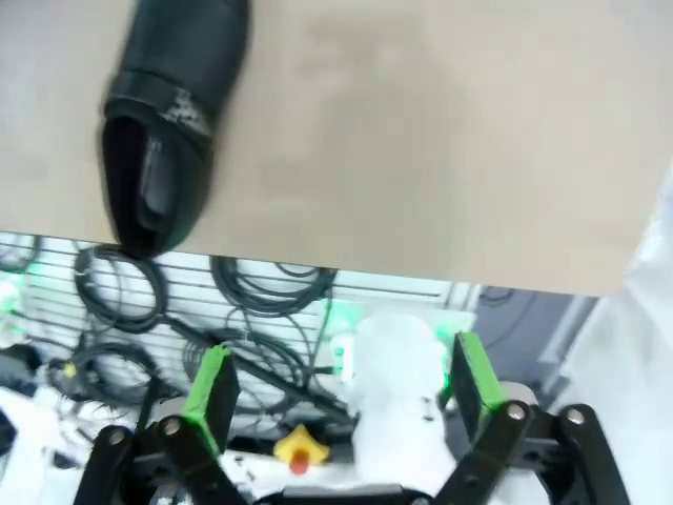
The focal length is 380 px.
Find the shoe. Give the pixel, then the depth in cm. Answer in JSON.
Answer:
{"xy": [174, 117], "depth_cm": 21.9}

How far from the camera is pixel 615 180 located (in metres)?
0.303

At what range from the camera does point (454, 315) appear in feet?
1.868

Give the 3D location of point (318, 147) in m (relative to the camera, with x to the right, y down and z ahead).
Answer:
(-0.016, -0.094, 0.305)

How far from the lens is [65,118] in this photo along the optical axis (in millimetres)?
286

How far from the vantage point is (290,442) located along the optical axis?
67.2cm

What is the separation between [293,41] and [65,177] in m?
0.268

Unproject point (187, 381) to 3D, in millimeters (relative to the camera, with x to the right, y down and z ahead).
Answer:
(-292, 233, 681)

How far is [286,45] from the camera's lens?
0.856 ft

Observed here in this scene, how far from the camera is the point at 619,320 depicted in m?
1.248

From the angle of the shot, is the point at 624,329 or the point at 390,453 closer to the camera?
the point at 390,453

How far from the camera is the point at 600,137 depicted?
11.12 inches

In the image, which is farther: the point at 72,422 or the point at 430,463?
the point at 72,422

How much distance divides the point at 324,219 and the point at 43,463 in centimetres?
114.0

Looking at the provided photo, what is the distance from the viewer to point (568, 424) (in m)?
0.082

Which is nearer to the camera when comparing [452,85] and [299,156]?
[452,85]

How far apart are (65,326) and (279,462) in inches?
20.78

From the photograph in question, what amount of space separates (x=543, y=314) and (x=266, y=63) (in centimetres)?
163.0
